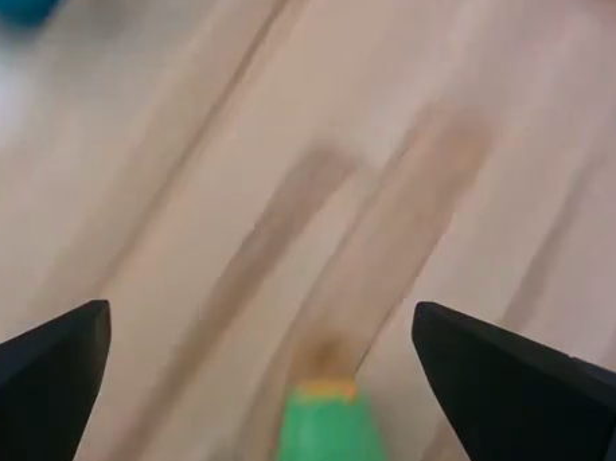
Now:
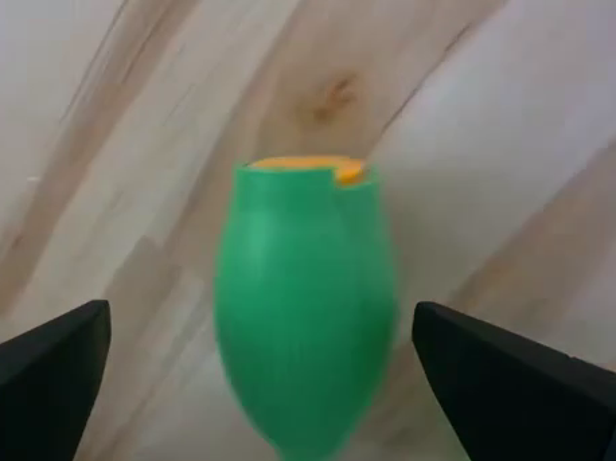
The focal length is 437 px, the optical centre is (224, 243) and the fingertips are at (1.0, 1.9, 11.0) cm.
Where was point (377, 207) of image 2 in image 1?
[369, 412]
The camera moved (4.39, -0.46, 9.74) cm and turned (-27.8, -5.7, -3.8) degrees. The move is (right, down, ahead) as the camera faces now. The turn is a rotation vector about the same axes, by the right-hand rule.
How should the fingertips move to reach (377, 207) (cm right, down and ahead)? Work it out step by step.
Same point in image 1: (369, 412)
Lens distortion: small, but the parallax is too slight for a reliable depth
Estimated depth ≈ 9.7 cm
Right of the camera = (x - centre x) × depth / focal length = (377 - 224) × 9.7 / 437 = 3.4 cm
Down from the camera = (y - centre y) × depth / focal length = (207 - 243) × 9.7 / 437 = -0.8 cm
Offset = (right, down, depth) - fingertips = (3.4, -0.8, 9.7) - (1.0, 1.9, 11.0) = (2.4, -2.7, -1.3) cm
Between the fingers? no
